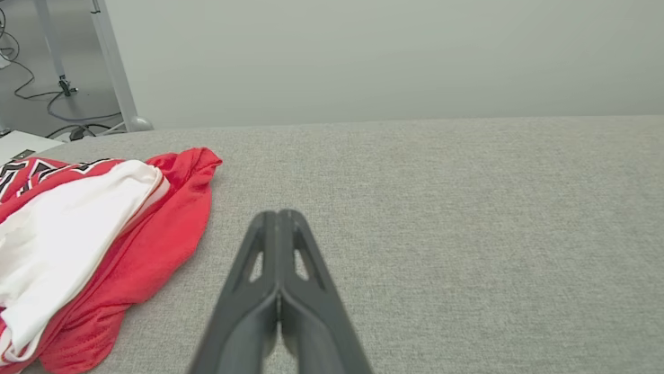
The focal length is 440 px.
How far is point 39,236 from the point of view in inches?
9.12

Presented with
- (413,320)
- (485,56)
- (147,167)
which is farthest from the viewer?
(485,56)

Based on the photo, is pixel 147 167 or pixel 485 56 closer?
pixel 147 167

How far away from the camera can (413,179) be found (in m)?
0.356

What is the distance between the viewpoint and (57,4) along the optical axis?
1.989m

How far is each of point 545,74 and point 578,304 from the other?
0.443 m

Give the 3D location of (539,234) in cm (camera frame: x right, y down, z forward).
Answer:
(13.3, 3.1, 30.7)

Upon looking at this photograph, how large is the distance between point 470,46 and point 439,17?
58mm

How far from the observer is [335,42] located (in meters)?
0.601

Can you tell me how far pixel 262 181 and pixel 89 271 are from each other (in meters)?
0.162

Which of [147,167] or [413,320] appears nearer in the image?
[413,320]

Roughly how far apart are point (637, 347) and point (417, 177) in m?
0.172

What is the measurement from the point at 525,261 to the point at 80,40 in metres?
1.796

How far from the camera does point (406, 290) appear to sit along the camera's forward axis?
26.6 cm

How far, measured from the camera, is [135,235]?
0.262 metres

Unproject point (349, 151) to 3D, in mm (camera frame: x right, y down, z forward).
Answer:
(14, -32, 394)

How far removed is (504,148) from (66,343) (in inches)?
14.04

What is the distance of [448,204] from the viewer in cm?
33.0

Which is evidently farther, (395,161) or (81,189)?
(395,161)

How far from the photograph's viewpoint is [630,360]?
0.237 m

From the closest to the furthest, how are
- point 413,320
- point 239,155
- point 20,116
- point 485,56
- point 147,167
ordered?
1. point 413,320
2. point 147,167
3. point 239,155
4. point 485,56
5. point 20,116

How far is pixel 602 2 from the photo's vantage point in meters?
0.570

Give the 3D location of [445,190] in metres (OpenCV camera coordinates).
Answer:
(0.083, 0.002, 0.345)
